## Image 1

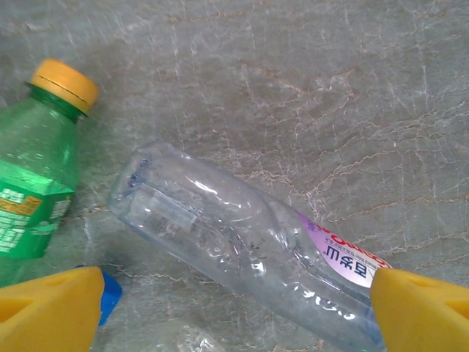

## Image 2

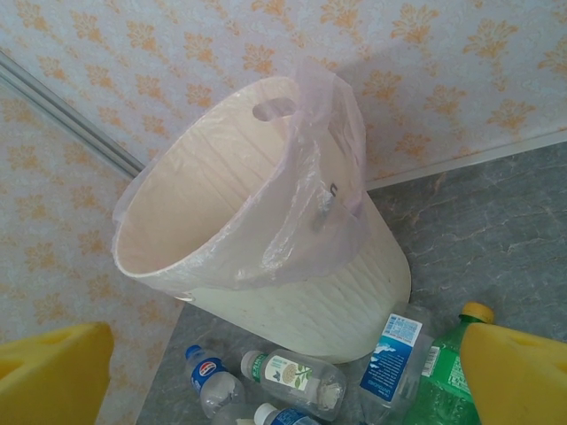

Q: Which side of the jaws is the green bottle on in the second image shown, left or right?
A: right
